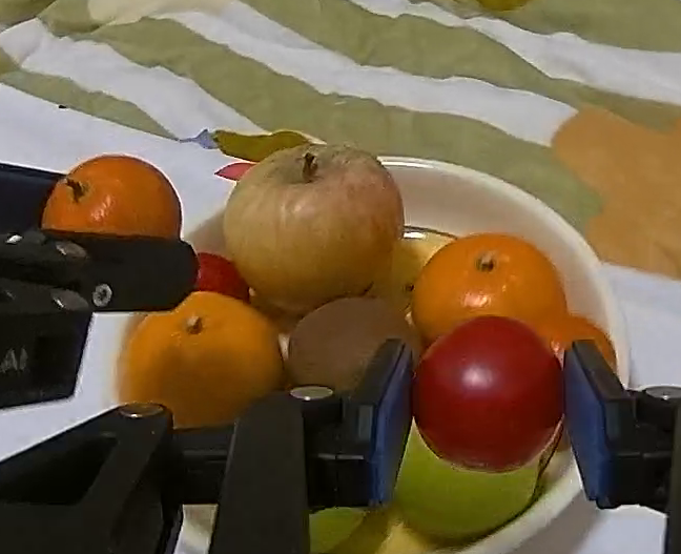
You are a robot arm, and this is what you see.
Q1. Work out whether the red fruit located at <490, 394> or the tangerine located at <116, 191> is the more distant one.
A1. the tangerine

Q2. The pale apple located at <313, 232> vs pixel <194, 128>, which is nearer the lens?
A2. the pale apple located at <313, 232>

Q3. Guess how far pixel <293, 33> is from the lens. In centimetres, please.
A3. 83.2 cm

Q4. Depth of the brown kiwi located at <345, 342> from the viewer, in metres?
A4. 0.271 m

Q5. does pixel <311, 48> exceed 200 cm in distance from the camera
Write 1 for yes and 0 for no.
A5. 0

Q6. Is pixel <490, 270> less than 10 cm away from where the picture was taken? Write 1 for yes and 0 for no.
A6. 0

